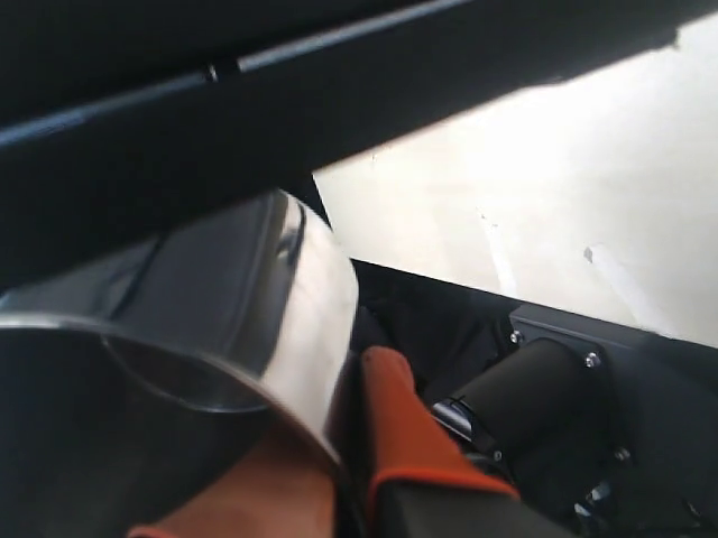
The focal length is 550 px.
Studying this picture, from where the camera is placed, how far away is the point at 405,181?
1.773 ft

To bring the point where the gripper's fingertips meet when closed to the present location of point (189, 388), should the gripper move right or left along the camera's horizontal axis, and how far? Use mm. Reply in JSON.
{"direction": "left", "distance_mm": 41}

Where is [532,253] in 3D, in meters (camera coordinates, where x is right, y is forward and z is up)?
(0.127, 0.404, -0.005)

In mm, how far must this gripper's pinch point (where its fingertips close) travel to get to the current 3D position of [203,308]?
50

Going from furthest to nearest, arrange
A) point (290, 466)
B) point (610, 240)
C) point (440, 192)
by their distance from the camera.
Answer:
point (440, 192)
point (610, 240)
point (290, 466)

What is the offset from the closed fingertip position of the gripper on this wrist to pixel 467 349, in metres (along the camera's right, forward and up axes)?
(0.132, 0.542, -0.090)

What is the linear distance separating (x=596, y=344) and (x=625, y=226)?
0.080 meters

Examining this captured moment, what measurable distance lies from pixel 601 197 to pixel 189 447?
27.7 cm

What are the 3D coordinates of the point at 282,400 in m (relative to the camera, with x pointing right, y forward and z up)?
(-0.011, 0.080, -0.022)

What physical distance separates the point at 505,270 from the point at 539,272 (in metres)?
0.040

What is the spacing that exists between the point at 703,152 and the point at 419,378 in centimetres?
49.4

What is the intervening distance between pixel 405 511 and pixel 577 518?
1.249 ft

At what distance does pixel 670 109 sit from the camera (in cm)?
26.9

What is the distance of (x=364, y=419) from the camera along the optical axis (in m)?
0.092

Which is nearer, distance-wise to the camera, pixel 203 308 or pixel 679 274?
pixel 203 308

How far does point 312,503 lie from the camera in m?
0.064

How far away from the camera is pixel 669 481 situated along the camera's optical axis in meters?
0.346

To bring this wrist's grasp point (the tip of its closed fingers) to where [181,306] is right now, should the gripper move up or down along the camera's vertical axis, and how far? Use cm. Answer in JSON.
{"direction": "up", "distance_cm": 2.3}

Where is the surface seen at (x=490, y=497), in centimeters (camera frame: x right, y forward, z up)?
(1.6, 6.7, -3.0)

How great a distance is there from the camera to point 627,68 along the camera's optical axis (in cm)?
28.2

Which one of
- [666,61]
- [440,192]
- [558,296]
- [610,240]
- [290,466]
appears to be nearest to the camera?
[290,466]

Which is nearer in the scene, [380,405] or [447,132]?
[380,405]

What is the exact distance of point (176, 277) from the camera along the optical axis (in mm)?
83

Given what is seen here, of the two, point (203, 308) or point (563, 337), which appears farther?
point (563, 337)

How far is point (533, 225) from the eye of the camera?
1.282ft

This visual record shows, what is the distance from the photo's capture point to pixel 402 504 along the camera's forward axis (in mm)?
64

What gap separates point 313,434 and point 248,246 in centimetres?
3.4
